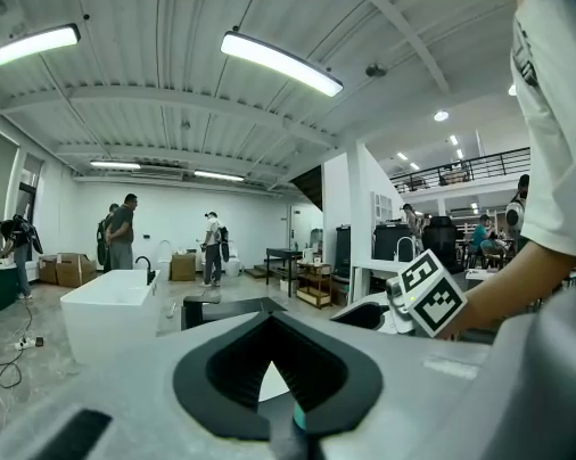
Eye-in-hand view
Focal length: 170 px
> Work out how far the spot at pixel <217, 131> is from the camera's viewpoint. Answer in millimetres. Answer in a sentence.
Measured from the camera, the spot at pixel <217, 131> is 2654 millimetres away.
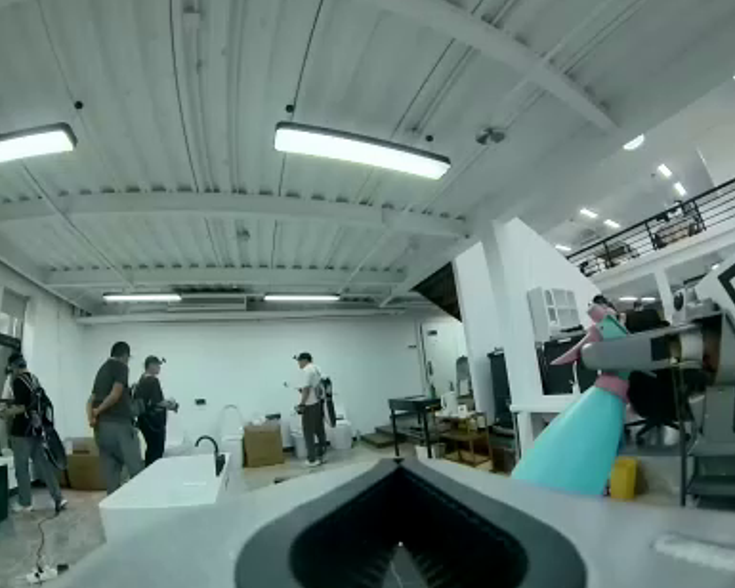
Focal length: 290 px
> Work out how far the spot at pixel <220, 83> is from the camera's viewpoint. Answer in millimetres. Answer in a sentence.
Measured from the camera, the spot at pixel <220, 83> is 1511 millimetres away.
